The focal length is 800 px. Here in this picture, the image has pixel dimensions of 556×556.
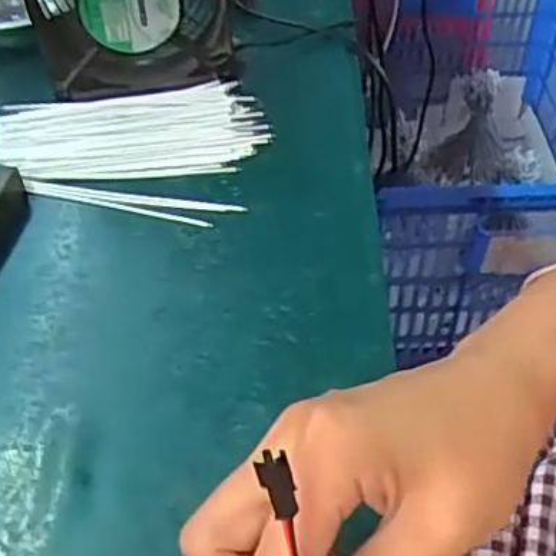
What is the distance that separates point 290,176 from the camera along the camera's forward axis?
0.467 m

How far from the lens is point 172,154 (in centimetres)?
47.9

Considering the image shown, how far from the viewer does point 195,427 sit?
360mm

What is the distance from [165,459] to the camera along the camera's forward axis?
34.9 cm

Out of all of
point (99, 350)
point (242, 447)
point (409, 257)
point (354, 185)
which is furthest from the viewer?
point (409, 257)

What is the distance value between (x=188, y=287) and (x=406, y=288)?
0.629 m

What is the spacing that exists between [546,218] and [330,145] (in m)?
0.514

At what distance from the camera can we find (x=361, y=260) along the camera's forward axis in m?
0.423

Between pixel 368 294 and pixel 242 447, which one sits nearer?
pixel 242 447

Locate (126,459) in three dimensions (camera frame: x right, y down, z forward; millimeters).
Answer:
(-65, 78, 351)

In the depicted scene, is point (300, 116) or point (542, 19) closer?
point (300, 116)

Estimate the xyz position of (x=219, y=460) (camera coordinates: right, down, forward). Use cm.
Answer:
(-2.5, 7.9, 35.1)

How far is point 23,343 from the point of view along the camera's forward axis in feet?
1.305

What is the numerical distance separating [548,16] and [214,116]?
108.4 centimetres

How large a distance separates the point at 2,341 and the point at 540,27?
127.2 cm

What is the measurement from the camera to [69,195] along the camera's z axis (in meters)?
0.465

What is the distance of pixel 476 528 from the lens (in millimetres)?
242

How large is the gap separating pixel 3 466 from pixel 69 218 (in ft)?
0.503

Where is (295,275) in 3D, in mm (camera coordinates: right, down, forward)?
(9, -1, 416)

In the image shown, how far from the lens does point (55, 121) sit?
19.66 inches

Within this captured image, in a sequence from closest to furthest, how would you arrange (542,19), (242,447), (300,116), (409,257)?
(242,447) → (300,116) → (409,257) → (542,19)

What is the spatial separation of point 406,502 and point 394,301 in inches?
31.25

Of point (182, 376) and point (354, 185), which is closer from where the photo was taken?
point (182, 376)
